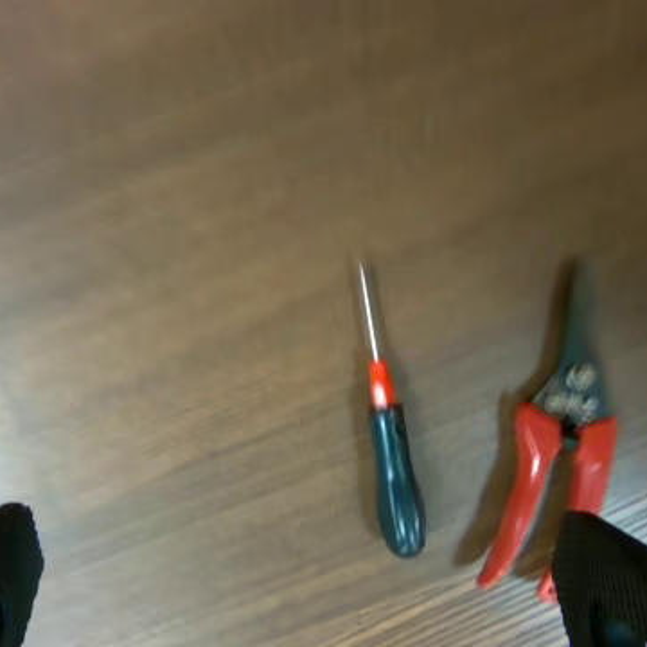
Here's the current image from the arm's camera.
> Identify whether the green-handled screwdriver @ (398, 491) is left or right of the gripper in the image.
From what I can see, right.
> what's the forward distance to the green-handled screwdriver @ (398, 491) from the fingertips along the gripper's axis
Close to 157 millimetres.
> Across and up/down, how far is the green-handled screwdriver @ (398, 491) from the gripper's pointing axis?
Shift 50 millimetres to the right and 126 millimetres down.
